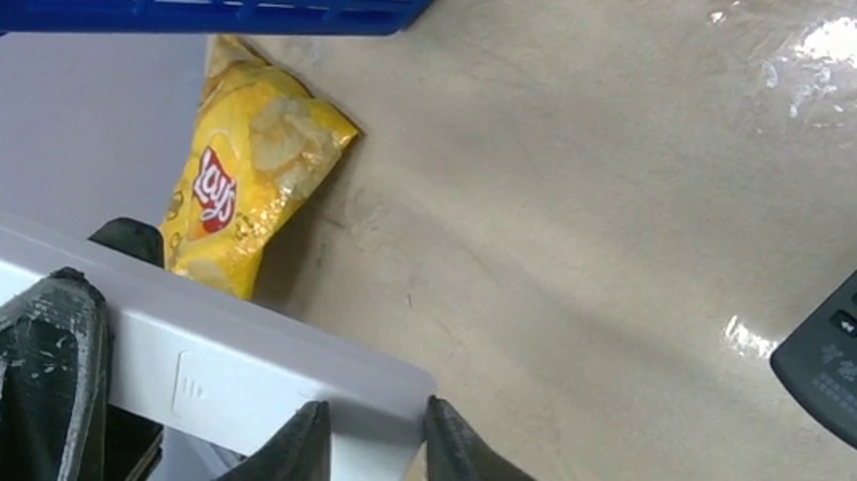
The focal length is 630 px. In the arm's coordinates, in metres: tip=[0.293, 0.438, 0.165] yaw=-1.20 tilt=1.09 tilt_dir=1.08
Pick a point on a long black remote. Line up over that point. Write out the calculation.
Long black remote: pixel (827, 363)
Spot straight below the gripper: (376, 412)
Error right in the image ~ 0.056 m
Error up in the image ~ 0.005 m
Image right, in the arm's axes = (cos(yaw), sin(yaw)) = (cos(-1.20), sin(-1.20)) = (0.362, -0.932)
Image up, in the arm's axes = (-sin(yaw), cos(yaw)) = (0.932, 0.362)
Move = error right * image right + error up * image up = 0.056 * (0.362, -0.932) + 0.005 * (0.932, 0.362) = (0.025, -0.050) m
Target = tip + move = (0.293, 0.438) + (0.025, -0.050) = (0.318, 0.388) m
Distance to move = sqrt(0.025**2 + (-0.050)**2) = 0.056 m
Already lined up (within 0.02 m)? 0.056 >= 0.02, so no
